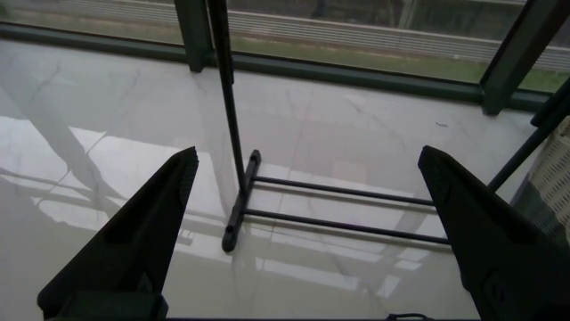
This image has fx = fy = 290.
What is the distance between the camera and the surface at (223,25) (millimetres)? 545 millimetres
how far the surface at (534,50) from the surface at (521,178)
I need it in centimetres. 51.5 centimetres
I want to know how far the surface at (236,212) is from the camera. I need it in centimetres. 91.2 centimetres
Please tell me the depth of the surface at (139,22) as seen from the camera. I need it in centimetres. 154.3 centimetres
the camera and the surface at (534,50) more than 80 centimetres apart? yes
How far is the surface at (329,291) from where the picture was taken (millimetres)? 802 millimetres
